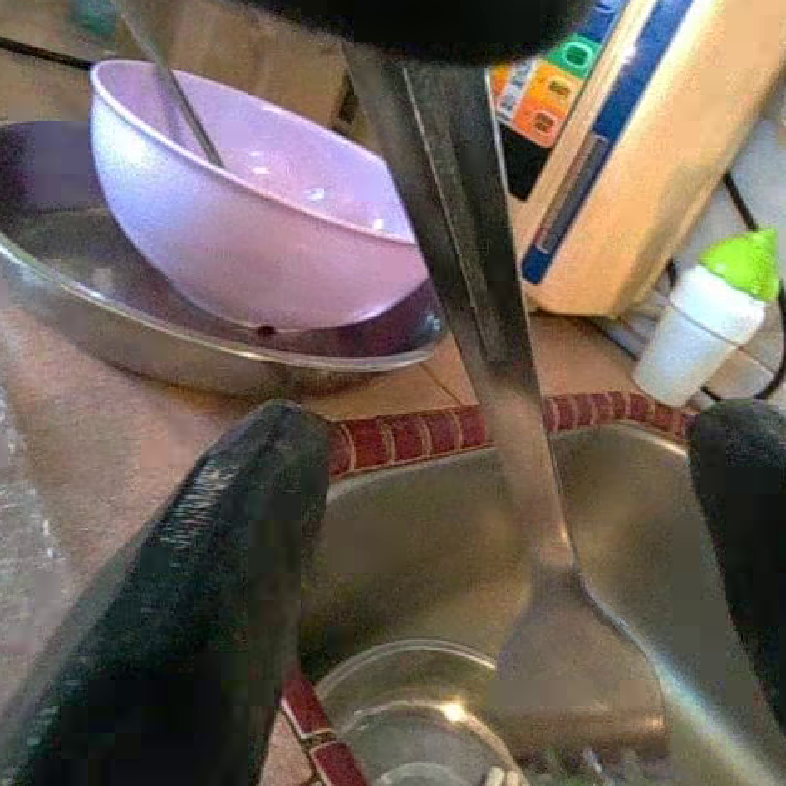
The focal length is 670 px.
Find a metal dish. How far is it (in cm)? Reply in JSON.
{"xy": [127, 313], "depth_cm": 18.3}
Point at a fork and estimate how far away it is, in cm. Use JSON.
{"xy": [501, 421], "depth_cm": 9.6}
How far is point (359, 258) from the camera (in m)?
0.23
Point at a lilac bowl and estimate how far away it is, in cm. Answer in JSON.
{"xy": [253, 213], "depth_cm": 21.0}
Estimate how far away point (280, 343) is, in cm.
25.4
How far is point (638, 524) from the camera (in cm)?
39.9
